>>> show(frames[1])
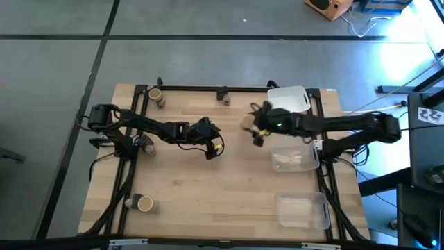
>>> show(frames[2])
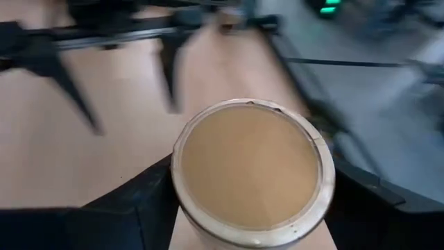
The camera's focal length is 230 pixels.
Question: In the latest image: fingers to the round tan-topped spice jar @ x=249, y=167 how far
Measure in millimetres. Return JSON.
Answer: {"answer_mm": 28}

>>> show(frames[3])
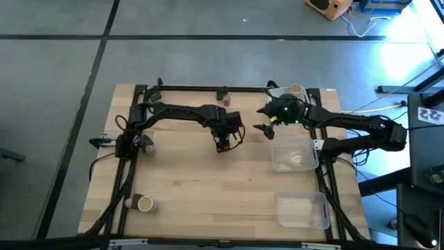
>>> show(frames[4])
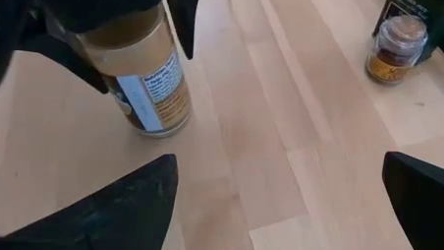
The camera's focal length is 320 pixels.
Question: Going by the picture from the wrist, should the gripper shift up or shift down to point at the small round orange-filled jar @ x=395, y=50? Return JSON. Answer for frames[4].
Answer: {"answer": "up"}

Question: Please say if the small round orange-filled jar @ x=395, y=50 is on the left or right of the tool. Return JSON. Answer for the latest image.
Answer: {"answer": "right"}

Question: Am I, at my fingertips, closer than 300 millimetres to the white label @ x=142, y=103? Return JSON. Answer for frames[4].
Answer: {"answer": true}

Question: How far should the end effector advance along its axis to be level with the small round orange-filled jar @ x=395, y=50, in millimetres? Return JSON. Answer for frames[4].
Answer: {"answer_mm": 181}

